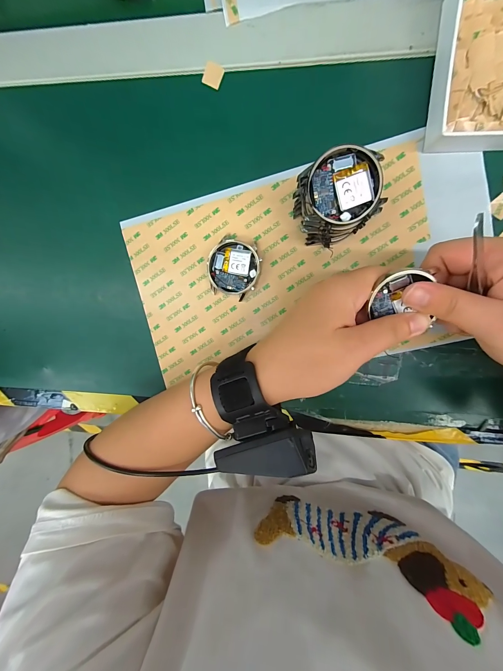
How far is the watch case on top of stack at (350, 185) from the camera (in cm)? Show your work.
Edges: (345, 145), (345, 224)
Real span ≈ 5.0 cm
Span in pixels = 224 - 145 = 79 px
Focal length ≈ 270 px
Distance = focal length · real span / span in pixels = 270 · 5.0 / 79 = 17.1 cm
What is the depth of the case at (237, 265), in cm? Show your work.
Edges: (239, 239), (239, 301)
Real span ≈ 5.4 cm
Span in pixels = 301 - 239 = 62 px
Distance = focal length · real span / span in pixels = 270 · 5.4 / 62 = 23.5 cm
